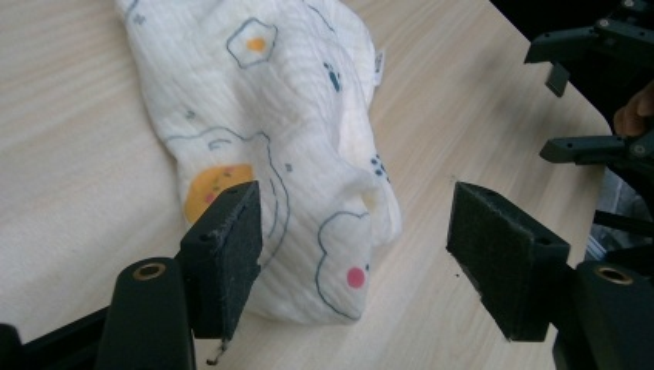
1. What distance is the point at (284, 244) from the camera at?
Maybe 0.133 metres.
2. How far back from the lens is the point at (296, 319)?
The point at (296, 319) sits about 0.140 metres away.
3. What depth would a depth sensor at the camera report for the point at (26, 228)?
The camera is 0.130 metres from the point at (26, 228).
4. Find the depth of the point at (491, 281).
The camera is 0.081 metres from the point at (491, 281).
